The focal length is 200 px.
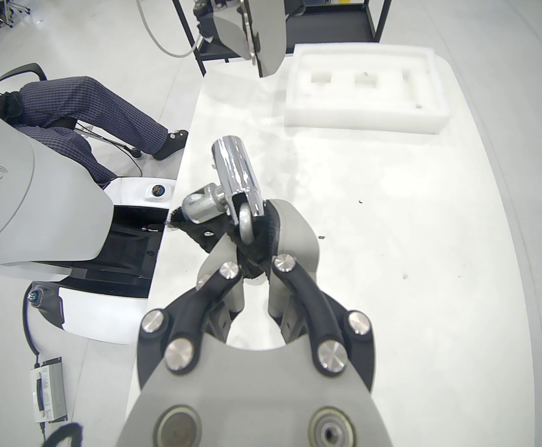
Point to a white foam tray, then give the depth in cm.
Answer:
(367, 88), 38.5 cm

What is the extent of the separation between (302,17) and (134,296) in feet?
4.64

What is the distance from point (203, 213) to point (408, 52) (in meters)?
0.56

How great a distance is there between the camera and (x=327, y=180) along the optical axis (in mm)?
369

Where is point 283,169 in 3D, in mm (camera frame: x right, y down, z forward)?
(42, -90, 390)

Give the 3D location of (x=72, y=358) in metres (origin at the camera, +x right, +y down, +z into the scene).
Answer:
(-0.901, 0.681, 0.900)

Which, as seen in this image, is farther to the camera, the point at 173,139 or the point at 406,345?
the point at 173,139

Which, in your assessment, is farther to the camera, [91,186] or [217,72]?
[217,72]

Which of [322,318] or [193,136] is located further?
[193,136]

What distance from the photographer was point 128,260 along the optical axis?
72.5cm

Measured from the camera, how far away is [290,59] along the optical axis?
19.41 inches

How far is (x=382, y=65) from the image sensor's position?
1.299 ft

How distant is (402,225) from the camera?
320 millimetres

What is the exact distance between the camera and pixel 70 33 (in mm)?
2138

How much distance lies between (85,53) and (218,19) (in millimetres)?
2930

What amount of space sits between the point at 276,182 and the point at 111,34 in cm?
291.0

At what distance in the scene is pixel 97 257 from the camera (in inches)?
26.95

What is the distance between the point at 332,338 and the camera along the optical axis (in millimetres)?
61
